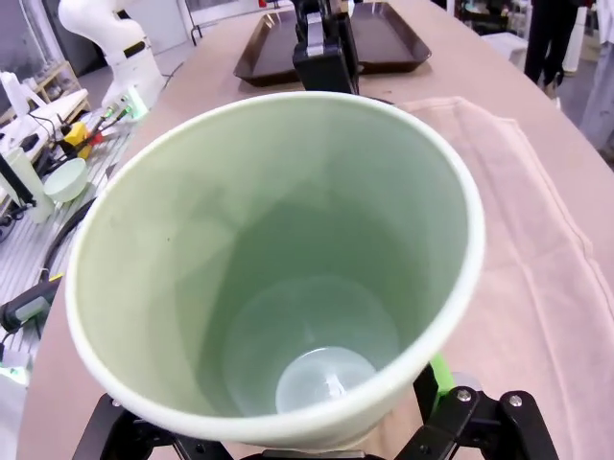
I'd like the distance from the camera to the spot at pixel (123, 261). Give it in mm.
94 millimeters or so.
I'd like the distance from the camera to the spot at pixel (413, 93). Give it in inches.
About 15.8 inches from the camera.
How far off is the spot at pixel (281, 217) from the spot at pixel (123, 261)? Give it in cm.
Roughly 6.5 centimeters.
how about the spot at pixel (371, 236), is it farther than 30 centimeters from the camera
No
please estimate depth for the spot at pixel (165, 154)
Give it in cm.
About 10.5 centimeters.
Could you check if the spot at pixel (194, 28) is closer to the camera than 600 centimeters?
Yes
